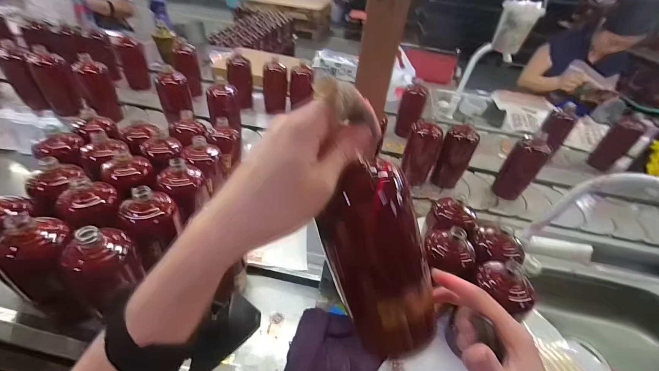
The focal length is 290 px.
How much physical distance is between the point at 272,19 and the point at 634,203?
8.301ft

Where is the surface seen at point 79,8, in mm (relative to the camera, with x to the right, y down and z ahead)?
(-1033, -731, 1208)

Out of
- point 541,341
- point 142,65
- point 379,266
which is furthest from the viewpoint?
point 142,65

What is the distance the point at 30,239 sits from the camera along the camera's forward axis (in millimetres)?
379

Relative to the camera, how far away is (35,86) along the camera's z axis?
2.881 ft

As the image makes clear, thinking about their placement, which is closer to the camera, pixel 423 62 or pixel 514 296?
pixel 514 296

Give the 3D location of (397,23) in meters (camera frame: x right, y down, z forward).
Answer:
(0.068, -0.162, 0.293)

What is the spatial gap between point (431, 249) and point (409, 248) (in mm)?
240

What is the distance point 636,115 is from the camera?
0.960 metres

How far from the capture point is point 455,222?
0.516m

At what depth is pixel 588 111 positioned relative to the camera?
124.9cm

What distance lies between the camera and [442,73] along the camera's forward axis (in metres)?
1.975

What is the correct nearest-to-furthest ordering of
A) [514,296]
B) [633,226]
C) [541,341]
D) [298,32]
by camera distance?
[514,296], [541,341], [633,226], [298,32]

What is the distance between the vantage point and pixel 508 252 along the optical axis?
0.473 metres

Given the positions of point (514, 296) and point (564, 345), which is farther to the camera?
point (564, 345)

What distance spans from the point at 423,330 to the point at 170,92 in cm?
87.7

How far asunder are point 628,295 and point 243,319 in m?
0.875

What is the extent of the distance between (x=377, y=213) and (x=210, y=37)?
1.954 m

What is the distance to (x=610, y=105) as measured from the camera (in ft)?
3.912

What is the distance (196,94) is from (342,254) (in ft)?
3.482

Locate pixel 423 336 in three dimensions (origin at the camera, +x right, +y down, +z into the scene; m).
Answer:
(0.084, 0.136, 0.262)

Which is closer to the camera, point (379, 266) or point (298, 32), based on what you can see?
point (379, 266)

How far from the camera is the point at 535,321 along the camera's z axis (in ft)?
1.752
